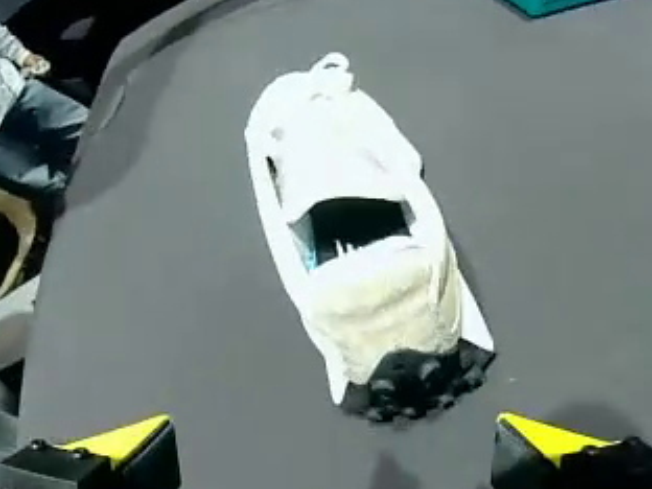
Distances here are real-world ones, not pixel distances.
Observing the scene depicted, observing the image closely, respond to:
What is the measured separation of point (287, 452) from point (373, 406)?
0.203ft

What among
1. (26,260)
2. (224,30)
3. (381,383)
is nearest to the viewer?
(381,383)

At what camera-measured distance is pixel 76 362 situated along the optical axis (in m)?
0.343

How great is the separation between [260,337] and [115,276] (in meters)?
0.183

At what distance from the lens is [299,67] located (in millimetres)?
473

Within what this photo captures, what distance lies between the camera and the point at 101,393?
0.312 meters

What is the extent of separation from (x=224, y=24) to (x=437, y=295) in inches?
25.82

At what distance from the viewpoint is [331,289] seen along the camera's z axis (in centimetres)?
14.7

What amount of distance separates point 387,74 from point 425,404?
1.035 ft

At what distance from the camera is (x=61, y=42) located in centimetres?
210.2

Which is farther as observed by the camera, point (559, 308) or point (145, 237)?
point (145, 237)

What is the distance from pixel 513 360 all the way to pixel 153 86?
611 mm

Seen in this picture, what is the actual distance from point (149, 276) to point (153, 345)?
0.071 metres

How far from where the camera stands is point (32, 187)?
1295mm

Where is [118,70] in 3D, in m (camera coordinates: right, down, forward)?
(-0.400, -0.339, 0.742)

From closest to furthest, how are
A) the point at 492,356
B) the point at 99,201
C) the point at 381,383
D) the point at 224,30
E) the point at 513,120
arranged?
the point at 381,383 < the point at 492,356 < the point at 513,120 < the point at 99,201 < the point at 224,30

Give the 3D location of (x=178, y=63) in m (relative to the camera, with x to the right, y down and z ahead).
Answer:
(-0.229, -0.282, 0.624)

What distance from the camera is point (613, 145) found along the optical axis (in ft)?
0.894

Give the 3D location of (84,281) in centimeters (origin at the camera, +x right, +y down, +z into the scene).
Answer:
(-24.4, 3.4, 40.1)

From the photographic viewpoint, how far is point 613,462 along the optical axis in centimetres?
6.6

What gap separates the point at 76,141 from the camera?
1.373 metres

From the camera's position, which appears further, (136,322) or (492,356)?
(136,322)

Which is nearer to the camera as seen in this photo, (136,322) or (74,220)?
(136,322)
